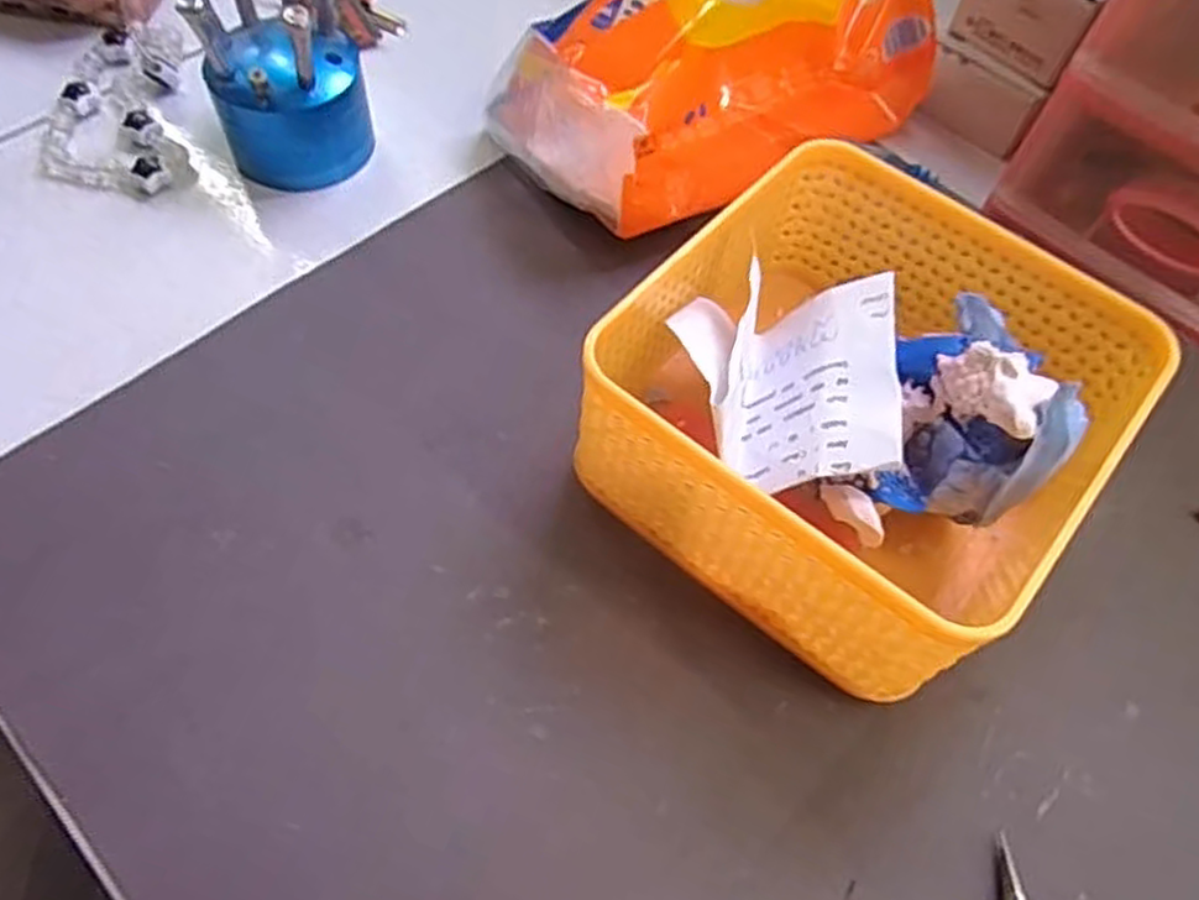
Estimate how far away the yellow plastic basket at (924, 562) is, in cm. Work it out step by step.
Edges: (607, 312), (1043, 589)
Physical size ≈ 16.0 cm
Size in pixels = √((1043 - 607)² + (589 - 312)²) = 517 px
Focal length ≈ 820 px
Depth = focal length · physical size / size in pixels = 820 · 16.0 / 517 = 25.4 cm
